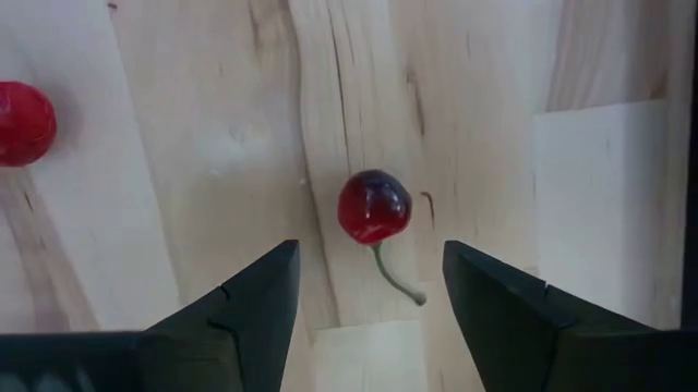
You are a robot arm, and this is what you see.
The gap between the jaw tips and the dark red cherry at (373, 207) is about 0.015 metres.
